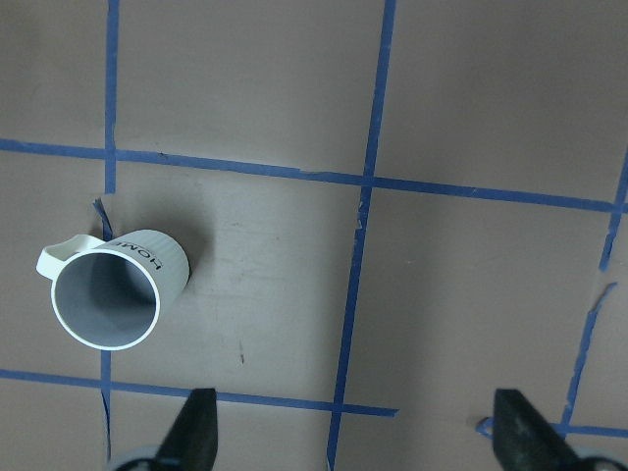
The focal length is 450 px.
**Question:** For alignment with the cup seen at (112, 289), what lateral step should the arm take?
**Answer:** left: 8.1 in

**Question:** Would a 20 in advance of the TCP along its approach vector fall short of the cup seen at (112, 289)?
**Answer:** no

